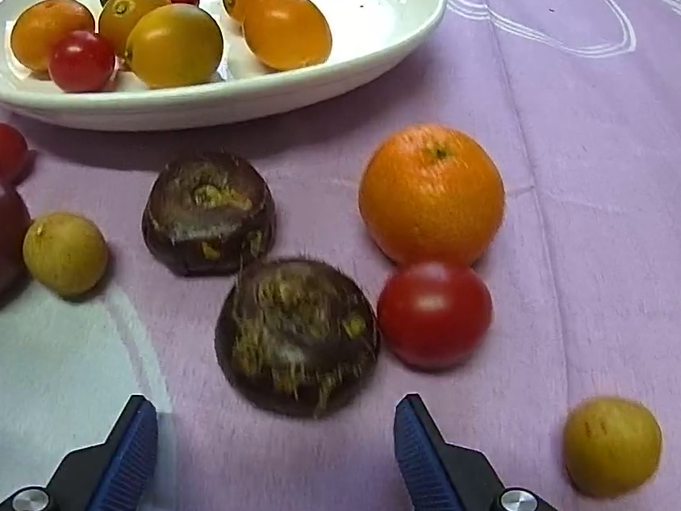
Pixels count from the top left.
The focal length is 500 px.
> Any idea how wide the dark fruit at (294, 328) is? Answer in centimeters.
around 4.0 centimeters
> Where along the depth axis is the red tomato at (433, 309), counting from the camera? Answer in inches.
around 4.7 inches
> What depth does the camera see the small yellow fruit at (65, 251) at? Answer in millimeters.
around 137 millimeters
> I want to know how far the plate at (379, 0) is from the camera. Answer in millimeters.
around 252 millimeters
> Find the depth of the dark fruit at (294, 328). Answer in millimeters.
around 118 millimeters
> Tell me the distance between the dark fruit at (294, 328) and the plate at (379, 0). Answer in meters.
around 0.226 meters
